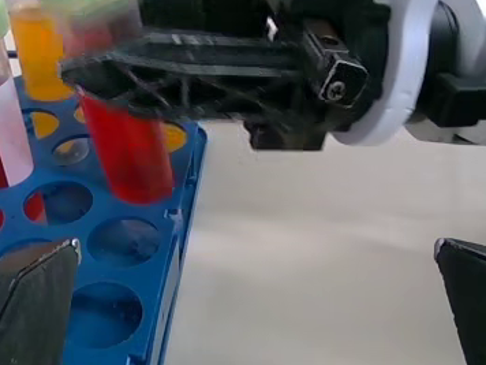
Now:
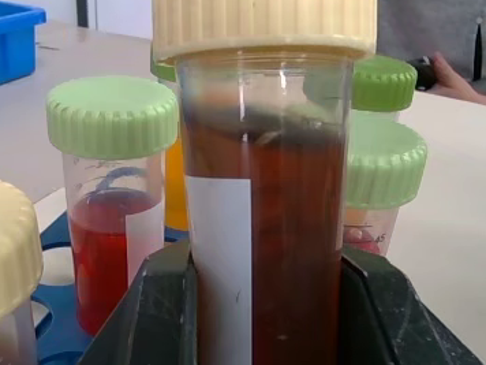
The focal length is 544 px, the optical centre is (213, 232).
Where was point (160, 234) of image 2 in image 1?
[15, 105]
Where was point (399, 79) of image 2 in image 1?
out of view
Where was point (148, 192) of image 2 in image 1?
out of view
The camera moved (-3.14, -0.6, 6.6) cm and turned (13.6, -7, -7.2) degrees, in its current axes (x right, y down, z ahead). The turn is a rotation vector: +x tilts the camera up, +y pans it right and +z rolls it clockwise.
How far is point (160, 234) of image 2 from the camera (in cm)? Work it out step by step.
In image 1: (15, 105)
Lens distortion: small
Without the rotation = (15, 105) rotated by (-13.6, 7, 7.2) degrees = (101, 220)
Parallax in x = 101 - 160 = -59 px
Pixels from centre = 101 - 213 = -112 px
Depth = (focal length × move right - pixels from centre × move ahead) / parallax = (544 × (-3.14) - (-112) × 6.6) / (-59) = (-1708.16 - (-739.2)) / (-59) = -968.96 / (-59) = 16.4 cm
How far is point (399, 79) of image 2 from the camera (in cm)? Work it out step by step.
In image 1: out of view, so can't triangulate
Depth by eye ≈ 17.5 cm
